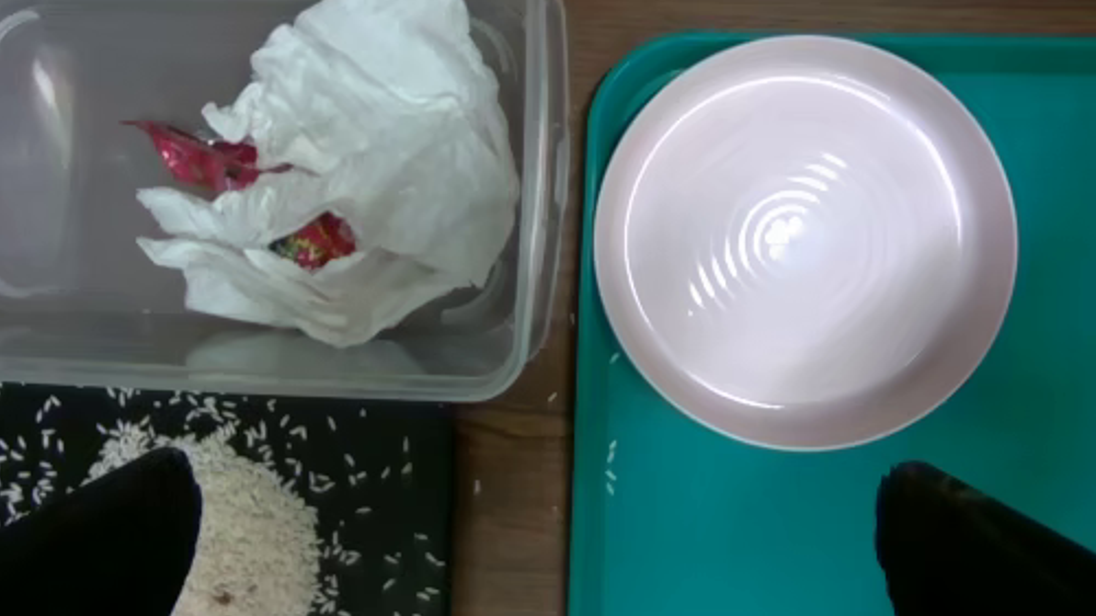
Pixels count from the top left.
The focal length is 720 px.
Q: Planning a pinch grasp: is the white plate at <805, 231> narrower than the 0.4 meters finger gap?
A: Yes
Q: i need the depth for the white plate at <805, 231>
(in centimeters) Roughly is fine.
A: 33 centimeters
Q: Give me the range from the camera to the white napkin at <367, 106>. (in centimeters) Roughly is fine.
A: 32 centimeters
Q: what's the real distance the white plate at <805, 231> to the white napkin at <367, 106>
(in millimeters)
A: 211 millimeters
